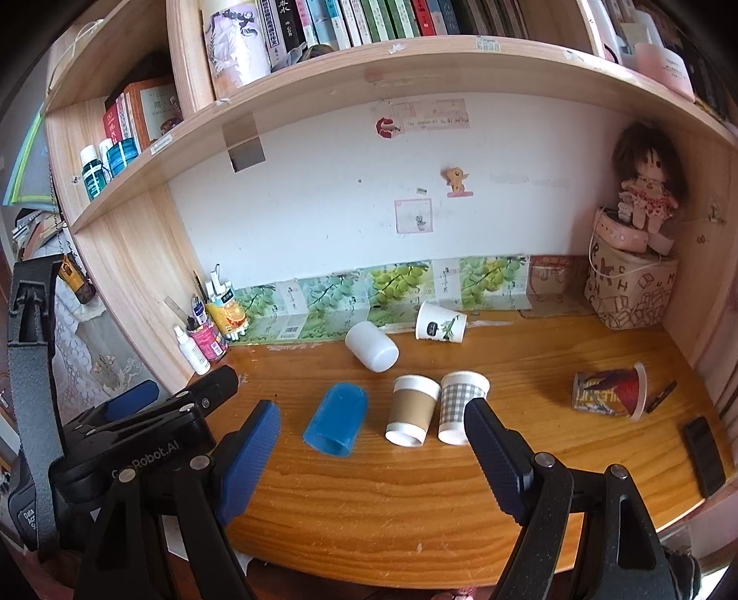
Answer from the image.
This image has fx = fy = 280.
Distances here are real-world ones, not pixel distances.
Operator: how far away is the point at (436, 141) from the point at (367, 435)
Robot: About 506 millimetres.
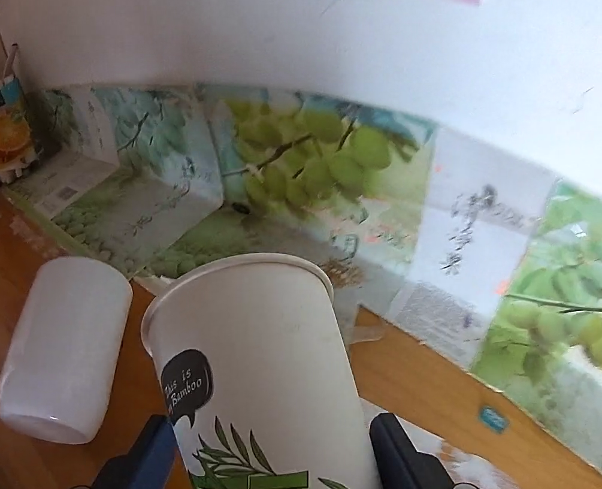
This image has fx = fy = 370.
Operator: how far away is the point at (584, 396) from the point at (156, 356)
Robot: About 224 millimetres.
